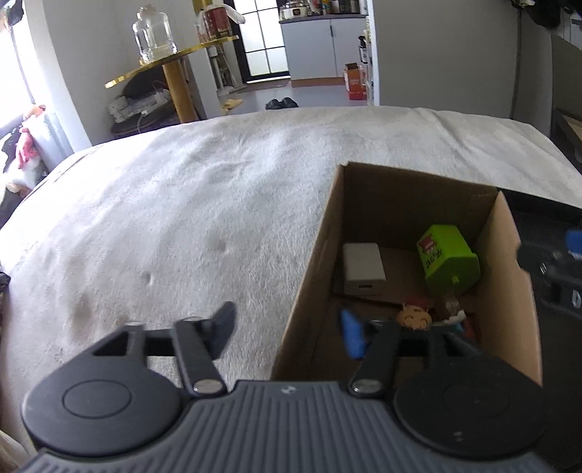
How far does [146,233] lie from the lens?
36.9cm

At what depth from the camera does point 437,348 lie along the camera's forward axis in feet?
0.243

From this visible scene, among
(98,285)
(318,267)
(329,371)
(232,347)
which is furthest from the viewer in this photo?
(98,285)

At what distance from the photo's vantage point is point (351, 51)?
6.648ft

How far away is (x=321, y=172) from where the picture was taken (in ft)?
1.337

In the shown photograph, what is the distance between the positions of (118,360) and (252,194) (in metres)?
0.344

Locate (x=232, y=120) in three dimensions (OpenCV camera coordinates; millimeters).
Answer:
(-147, -327, 674)

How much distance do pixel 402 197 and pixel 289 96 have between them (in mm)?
2397

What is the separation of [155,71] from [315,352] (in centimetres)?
175.1

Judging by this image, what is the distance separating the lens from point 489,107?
1.133 meters

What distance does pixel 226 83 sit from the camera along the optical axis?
278.5cm

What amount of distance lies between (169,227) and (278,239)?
171 mm

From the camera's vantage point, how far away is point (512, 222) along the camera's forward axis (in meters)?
0.150

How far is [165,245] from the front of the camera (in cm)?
33.9

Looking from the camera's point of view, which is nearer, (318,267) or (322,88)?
(318,267)

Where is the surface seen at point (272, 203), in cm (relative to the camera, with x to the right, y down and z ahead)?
(-1.9, -5.0, 36.3)

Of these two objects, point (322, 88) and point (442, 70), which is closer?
point (442, 70)

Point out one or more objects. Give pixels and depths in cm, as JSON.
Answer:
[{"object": "small figurine", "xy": [416, 317], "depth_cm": 18.6}, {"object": "open cardboard box", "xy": [393, 204], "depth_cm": 22.6}, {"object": "white bed cover", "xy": [182, 218], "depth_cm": 37.3}, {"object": "green block", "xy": [449, 260], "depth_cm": 18.5}, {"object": "white charger", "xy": [363, 269], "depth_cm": 22.3}]
